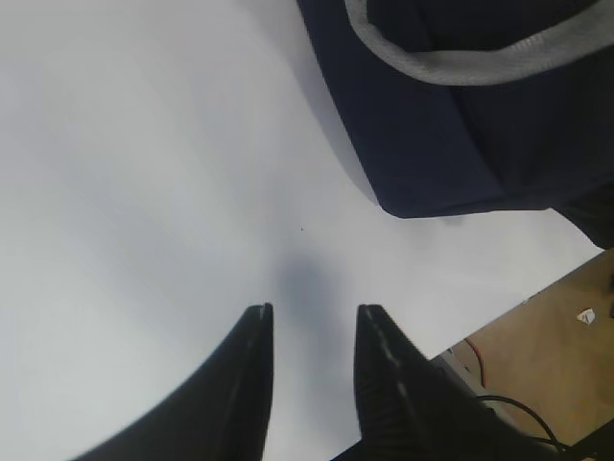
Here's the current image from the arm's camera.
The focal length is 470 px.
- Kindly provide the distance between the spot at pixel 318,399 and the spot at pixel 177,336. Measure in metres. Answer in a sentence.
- The spot at pixel 318,399 and the spot at pixel 177,336 are 0.105 m apart.
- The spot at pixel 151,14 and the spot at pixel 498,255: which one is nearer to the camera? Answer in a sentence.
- Of the spot at pixel 498,255 and the spot at pixel 151,14, the one nearer the lens is the spot at pixel 151,14.
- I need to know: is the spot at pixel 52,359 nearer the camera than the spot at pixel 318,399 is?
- yes
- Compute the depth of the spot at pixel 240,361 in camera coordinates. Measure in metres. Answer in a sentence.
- The spot at pixel 240,361 is at a depth of 0.088 m.
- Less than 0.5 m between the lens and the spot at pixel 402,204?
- yes
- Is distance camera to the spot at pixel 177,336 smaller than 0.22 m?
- no
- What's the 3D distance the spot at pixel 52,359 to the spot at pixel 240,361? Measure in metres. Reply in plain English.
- Straight-line distance, the spot at pixel 52,359 to the spot at pixel 240,361: 0.231 m.
